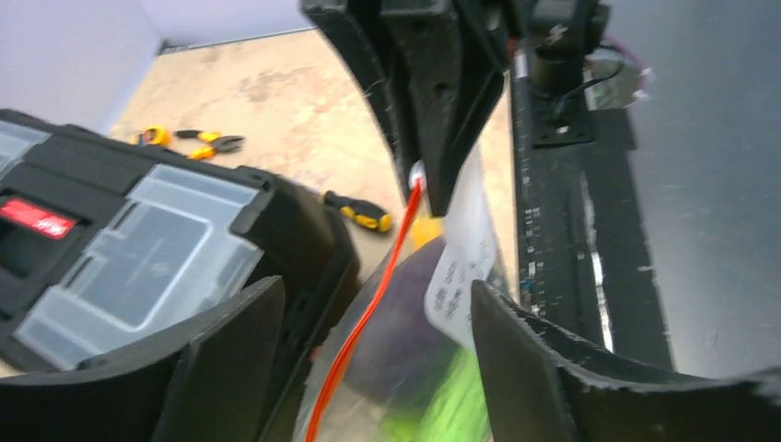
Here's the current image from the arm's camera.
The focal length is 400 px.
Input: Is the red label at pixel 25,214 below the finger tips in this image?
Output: No
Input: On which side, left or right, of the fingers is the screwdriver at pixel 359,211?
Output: Left
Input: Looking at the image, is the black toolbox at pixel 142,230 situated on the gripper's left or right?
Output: Left
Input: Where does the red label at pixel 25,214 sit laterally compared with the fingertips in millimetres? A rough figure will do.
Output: Left 282 millimetres
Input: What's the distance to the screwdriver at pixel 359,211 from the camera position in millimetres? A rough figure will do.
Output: 460 millimetres
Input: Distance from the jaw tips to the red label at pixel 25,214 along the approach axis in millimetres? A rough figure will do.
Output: 129 millimetres
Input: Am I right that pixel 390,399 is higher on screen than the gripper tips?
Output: No
